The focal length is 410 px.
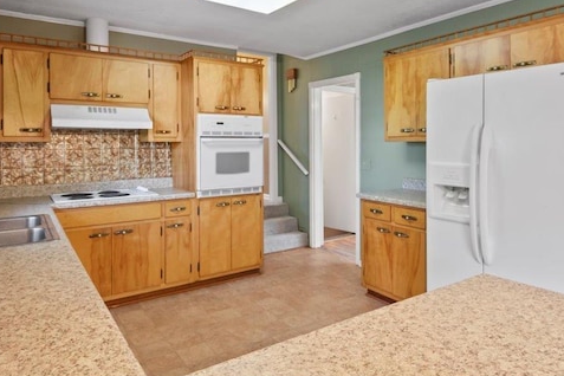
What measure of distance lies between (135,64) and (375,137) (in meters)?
2.41

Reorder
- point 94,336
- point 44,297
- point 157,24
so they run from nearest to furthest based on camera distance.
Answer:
point 94,336
point 44,297
point 157,24

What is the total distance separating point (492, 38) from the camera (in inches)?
109

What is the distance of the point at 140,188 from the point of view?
3915mm

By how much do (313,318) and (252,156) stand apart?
5.40ft

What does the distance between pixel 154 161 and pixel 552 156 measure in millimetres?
3379

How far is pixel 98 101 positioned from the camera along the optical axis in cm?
353

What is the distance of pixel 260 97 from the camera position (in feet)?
13.5

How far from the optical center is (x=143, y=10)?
3.38 meters

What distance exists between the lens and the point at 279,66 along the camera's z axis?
5.49 metres

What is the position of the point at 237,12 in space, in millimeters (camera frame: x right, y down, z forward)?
(-379, -1487, 3425)

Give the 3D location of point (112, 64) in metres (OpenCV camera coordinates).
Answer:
(-1.46, -1.07, 3.56)

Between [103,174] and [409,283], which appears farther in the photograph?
[103,174]

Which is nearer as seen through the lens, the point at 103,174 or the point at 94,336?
the point at 94,336

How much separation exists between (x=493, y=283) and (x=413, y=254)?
6.34ft

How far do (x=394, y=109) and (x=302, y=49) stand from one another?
1645 mm

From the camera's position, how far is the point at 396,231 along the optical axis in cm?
326

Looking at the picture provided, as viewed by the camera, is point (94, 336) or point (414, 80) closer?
point (94, 336)

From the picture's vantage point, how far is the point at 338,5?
322cm

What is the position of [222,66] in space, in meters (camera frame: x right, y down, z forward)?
(-0.56, -1.15, 3.87)

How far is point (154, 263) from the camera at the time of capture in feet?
11.8

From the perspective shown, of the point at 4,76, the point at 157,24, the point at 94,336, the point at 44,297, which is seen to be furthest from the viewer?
the point at 157,24

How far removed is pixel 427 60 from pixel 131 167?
285 centimetres
